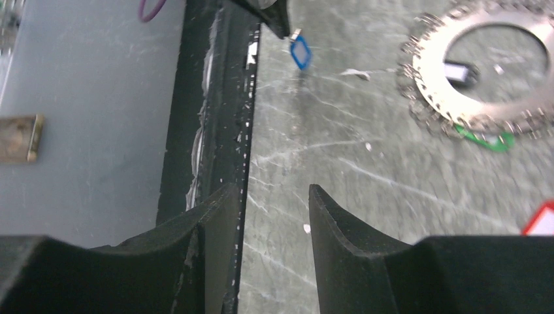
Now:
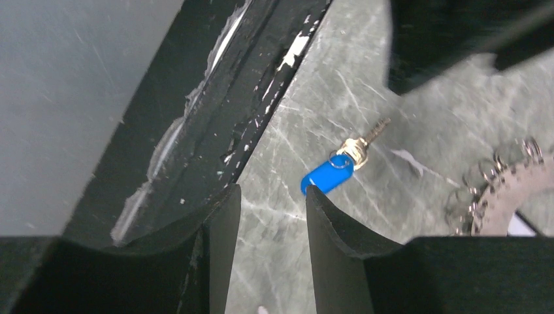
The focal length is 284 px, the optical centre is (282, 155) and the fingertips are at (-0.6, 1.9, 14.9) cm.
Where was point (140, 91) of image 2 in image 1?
[170, 127]
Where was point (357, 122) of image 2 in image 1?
[309, 70]
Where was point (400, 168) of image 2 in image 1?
[352, 81]
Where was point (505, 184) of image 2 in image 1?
[425, 48]
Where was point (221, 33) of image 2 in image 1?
[204, 68]
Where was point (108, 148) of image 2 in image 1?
[163, 171]
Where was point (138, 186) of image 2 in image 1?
[190, 184]
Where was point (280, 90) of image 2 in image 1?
[253, 80]
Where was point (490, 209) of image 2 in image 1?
[423, 69]
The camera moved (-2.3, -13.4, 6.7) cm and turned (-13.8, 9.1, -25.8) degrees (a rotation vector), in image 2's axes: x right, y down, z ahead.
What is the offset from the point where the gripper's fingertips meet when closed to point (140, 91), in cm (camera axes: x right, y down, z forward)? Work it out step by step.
Match in image 1: (170, 127)
Lens distortion: small
Without the rotation = (170, 127) rotated by (13.8, -9.1, 25.8) degrees = (148, -14)
Parallax in y = -14 - 91 = -105 px
Pixels from centre = -14 - 155 = -169 px
Depth = (focal length * move down - pixels from centre * move ahead) / parallax = (284 * (-13.4) - (-169) * 6.7) / (-105) = (-3805.6 - (-1132.3)) / (-105) = -2673.3 / (-105) = 25.5 cm
Right of the camera = (x - centre x) * depth / focal length = (140 - 282) * 25.5 / 284 = -12.8 cm
Down from the camera = (y - centre y) * depth / focal length = (91 - 155) * 25.5 / 284 = -5.7 cm
From the fingertips = (right, down, depth) - fingertips = (-12.8, -5.7, 25.5) - (-0.6, 1.9, 14.9) = (-12.2, -7.6, 10.6) cm
If I closed now, would that point be between the fingertips? no
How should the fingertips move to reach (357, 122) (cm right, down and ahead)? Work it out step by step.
Match in image 1: (309, 70)
Lens distortion: small
Without the rotation = (309, 70) rotated by (13.8, -9.1, 25.8) degrees = (319, 5)
Parallax in y = 5 - 122 = -117 px
Pixels from centre = 5 - 155 = -150 px
Depth = (focal length * move down - pixels from centre * move ahead) / parallax = (284 * (-13.4) - (-150) * 6.7) / (-117) = (-3805.6 - (-1005)) / (-117) = -2800.6 / (-117) = 23.9 cm
Right of the camera = (x - centre x) * depth / focal length = (357 - 282) * 23.9 / 284 = 6.3 cm
Down from the camera = (y - centre y) * depth / focal length = (122 - 155) * 23.9 / 284 = -2.8 cm
From the fingertips = (right, down, depth) - fingertips = (6.3, -2.8, 23.9) - (-0.6, 1.9, 14.9) = (6.9, -4.7, 9.0) cm
If I closed now, would that point be between the fingertips? no
